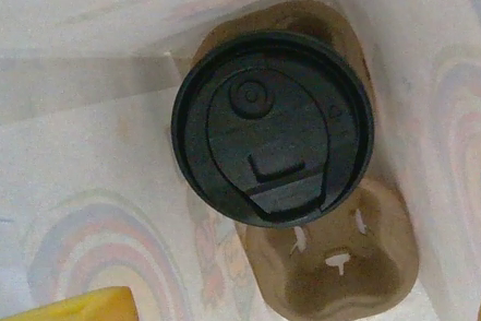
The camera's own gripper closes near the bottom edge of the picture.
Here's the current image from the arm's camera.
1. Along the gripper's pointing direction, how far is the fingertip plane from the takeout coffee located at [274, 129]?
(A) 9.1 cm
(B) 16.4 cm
(A)
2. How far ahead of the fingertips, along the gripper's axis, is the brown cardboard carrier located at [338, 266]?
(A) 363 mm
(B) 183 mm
(B)
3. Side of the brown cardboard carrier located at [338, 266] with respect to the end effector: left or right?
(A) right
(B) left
(A)
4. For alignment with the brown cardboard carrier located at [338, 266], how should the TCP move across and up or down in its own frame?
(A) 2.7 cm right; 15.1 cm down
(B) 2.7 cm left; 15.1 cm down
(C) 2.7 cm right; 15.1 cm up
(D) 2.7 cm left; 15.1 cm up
(A)
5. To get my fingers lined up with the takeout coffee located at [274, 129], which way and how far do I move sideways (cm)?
1.2 cm left
